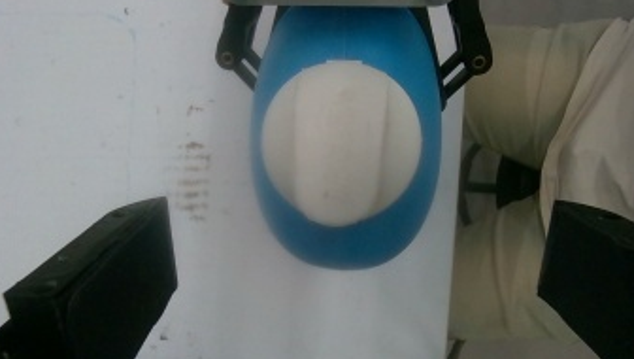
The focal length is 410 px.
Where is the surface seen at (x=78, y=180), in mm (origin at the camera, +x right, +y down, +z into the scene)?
(-221, 1, 377)

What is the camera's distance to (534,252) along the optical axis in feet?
1.564

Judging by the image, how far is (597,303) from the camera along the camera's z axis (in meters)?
0.078

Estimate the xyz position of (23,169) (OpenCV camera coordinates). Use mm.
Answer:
(-275, -10, 380)

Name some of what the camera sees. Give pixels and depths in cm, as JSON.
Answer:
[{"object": "white cap", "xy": [340, 144], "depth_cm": 9.1}]

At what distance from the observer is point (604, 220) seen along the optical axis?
81 mm

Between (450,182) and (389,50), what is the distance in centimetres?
27.6

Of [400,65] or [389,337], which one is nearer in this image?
[400,65]

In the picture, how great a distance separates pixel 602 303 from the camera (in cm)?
7.6

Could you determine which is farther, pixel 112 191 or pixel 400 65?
pixel 112 191

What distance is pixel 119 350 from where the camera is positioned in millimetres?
73

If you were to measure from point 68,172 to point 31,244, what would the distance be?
0.077m

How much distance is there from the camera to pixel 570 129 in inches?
17.39

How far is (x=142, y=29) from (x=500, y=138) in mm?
422

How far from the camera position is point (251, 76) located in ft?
0.566

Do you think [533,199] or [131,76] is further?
[533,199]

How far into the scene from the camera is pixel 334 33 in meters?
0.106

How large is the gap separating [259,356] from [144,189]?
0.184m
